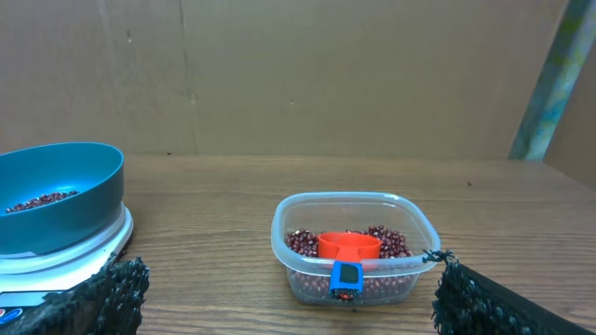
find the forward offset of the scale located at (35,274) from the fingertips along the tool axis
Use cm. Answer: 15.1 cm
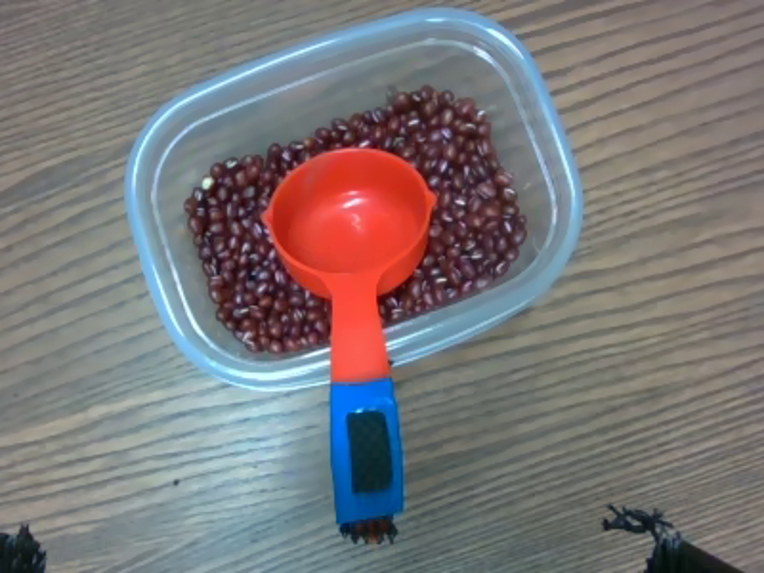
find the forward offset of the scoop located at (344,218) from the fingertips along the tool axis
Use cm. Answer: 19.2 cm
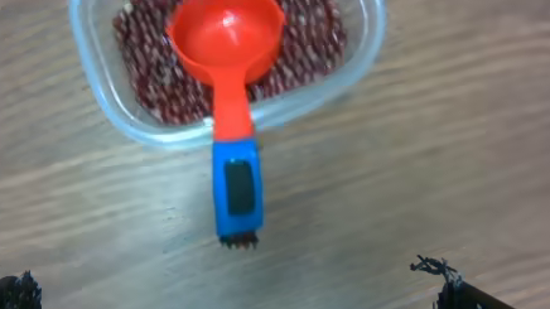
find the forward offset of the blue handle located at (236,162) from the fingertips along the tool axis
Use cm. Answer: 10.5 cm
